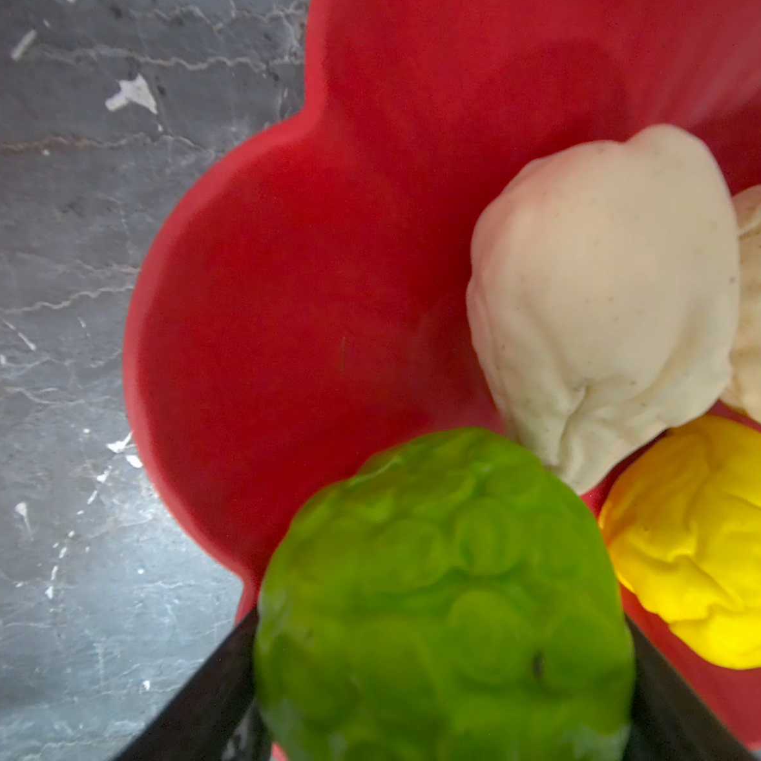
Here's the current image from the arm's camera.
Filling the blank in 'the green fruit @ x=442, y=590 is to the ___ of the yellow lumpy fruit @ x=728, y=543', which word makes it true, left or right?
A) right
B) left
B) left
Pick false or true: the yellow lumpy fruit @ x=728, y=543 is to the right of the green fruit @ x=442, y=590.
A) false
B) true
B) true
With the gripper at the image centre, which of its sides is more likely to bump the red dish @ x=225, y=320, right or left?
A) right
B) left
B) left
